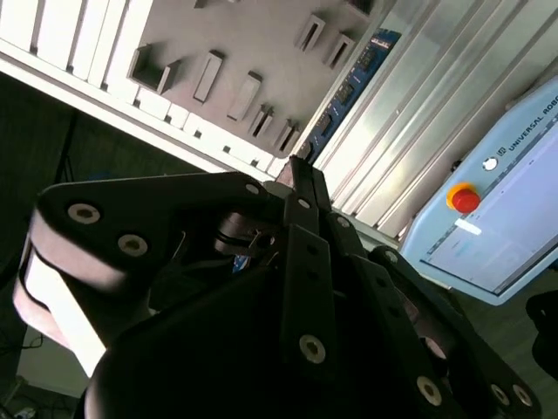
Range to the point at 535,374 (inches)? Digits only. 78.6
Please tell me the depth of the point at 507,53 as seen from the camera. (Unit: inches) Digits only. 15.0
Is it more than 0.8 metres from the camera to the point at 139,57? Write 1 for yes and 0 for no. 0
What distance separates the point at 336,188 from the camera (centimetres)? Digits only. 46.9
